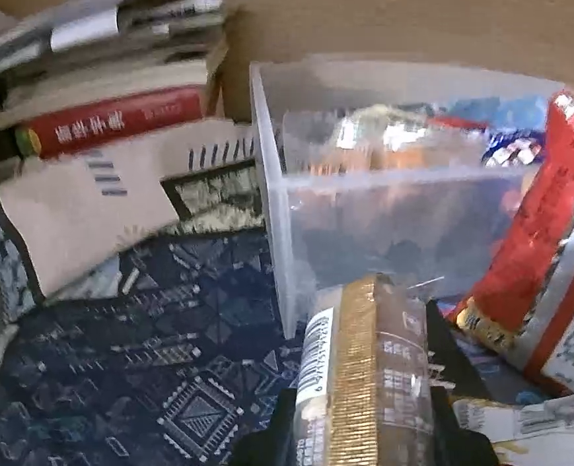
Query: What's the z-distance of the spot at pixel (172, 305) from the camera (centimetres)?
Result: Maybe 19.1 centimetres.
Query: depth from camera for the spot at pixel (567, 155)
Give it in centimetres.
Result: It's roughly 11.3 centimetres from the lens.
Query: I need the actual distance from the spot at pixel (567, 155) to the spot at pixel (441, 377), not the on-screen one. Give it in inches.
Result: Roughly 3.9 inches.
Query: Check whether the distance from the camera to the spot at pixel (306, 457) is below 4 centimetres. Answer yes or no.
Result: no
